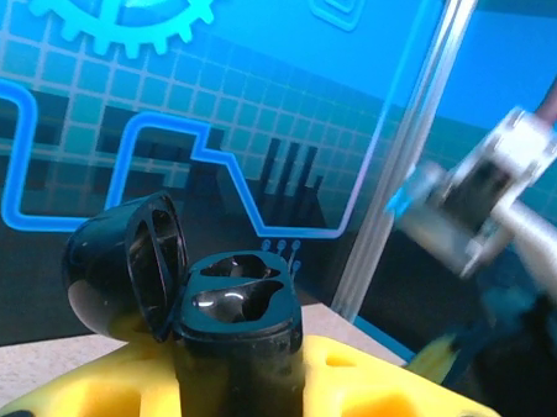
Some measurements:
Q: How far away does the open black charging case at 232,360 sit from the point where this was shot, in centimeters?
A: 6.6 cm
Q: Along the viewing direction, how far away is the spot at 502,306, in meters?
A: 0.202 m
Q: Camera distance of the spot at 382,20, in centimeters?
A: 77.1 cm
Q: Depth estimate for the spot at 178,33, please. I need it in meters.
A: 0.538 m
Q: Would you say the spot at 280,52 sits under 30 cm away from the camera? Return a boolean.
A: false
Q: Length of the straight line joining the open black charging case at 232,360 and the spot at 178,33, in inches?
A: 21.0 in
